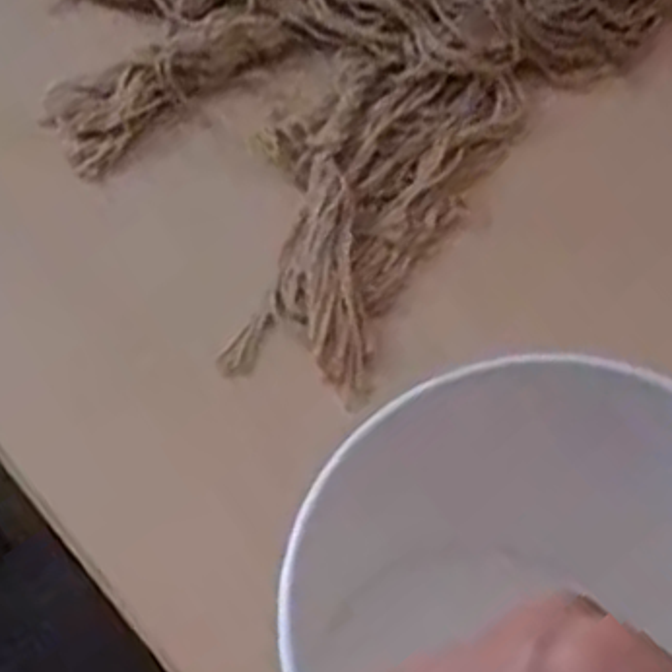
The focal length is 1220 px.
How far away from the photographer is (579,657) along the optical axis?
0.827 ft

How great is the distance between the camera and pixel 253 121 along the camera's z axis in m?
0.570

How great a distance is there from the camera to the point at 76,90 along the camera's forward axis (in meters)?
0.557

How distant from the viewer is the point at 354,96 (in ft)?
1.884

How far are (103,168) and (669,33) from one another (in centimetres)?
28.7

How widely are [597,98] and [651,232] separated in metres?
0.071

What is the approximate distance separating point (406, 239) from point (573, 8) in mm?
152

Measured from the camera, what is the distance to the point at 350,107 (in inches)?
22.49

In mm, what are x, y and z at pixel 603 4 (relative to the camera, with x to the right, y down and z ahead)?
(129, -160, 602)

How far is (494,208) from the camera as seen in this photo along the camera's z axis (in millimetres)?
561

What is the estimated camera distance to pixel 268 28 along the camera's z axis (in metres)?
0.580

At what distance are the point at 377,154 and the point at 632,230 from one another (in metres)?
0.126

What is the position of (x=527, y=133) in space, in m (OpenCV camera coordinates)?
(0.090, -0.095, 0.581)

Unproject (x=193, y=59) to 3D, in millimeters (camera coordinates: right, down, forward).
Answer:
(-67, -129, 569)

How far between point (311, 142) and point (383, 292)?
0.265ft

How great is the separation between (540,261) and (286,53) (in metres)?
0.154

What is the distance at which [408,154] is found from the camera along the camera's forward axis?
56.1 cm

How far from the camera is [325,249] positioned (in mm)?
522
